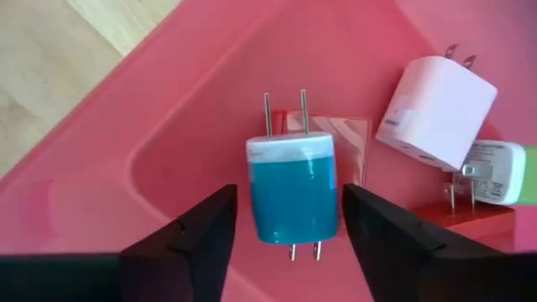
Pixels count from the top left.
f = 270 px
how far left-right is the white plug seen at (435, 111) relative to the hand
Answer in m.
0.068 m to the right.

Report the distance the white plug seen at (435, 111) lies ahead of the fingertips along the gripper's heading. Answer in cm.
Approximately 2.9 cm.

